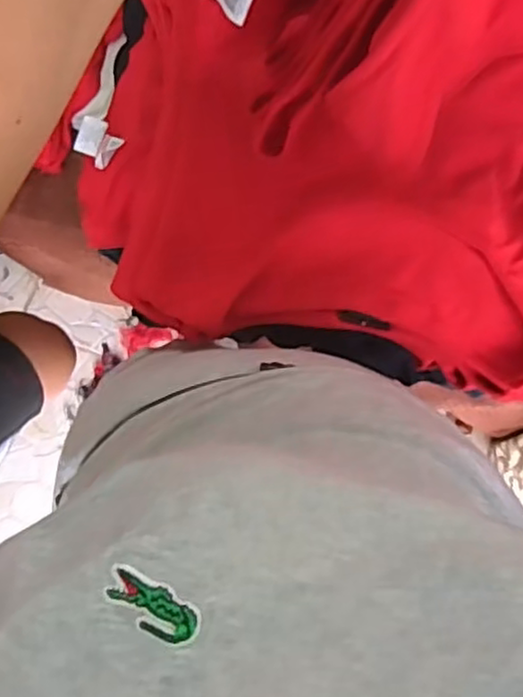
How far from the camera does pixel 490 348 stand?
22.49 inches

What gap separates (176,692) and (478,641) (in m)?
0.107

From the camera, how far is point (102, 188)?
58.5 cm

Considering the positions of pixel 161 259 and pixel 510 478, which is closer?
pixel 161 259

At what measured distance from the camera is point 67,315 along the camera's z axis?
4.729ft

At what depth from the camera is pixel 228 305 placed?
550 mm

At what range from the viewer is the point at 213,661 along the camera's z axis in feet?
0.768

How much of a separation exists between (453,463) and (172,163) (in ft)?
0.989

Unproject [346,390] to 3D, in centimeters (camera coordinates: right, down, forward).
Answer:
(4.9, 2.2, 42.2)

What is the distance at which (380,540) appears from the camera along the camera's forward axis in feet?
0.929

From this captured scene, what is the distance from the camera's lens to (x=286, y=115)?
41.9 centimetres

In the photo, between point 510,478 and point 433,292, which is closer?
point 433,292

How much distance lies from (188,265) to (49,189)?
13.58 inches

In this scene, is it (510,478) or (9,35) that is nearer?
(9,35)

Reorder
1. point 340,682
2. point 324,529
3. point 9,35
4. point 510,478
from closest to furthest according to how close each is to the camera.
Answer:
point 9,35, point 340,682, point 324,529, point 510,478

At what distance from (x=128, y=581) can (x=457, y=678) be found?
11.3 centimetres

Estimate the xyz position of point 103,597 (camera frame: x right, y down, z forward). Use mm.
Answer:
(-52, 77, 233)

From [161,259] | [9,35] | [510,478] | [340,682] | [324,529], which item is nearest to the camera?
[9,35]

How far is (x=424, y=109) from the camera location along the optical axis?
39.3 cm

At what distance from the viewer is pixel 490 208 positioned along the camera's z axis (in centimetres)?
57.3

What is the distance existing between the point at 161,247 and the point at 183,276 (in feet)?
0.098

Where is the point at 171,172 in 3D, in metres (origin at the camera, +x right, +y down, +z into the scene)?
(-0.074, -0.144, 0.536)

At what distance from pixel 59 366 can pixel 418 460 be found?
0.714 metres
